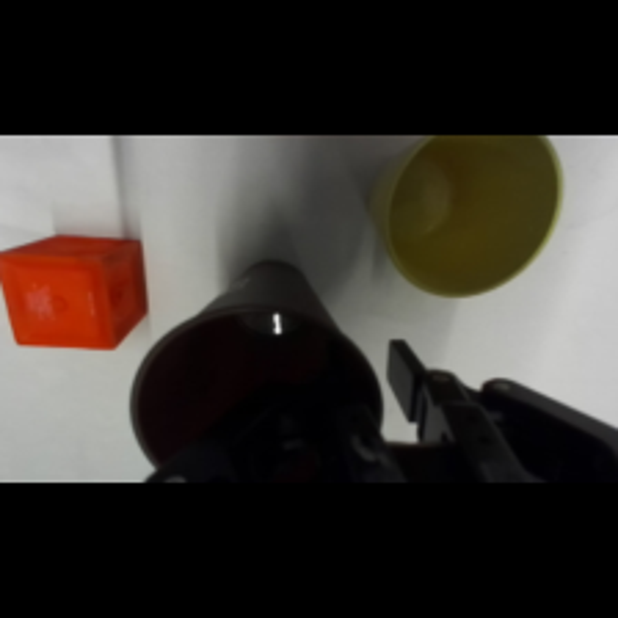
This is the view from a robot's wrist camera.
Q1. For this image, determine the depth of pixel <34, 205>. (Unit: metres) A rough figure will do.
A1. 0.22 m.

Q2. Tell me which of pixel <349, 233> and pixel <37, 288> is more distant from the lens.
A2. Pixel <349, 233>.

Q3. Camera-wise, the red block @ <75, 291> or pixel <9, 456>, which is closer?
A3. The red block @ <75, 291>.

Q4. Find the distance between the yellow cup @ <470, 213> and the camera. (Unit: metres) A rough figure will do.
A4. 0.21 m.

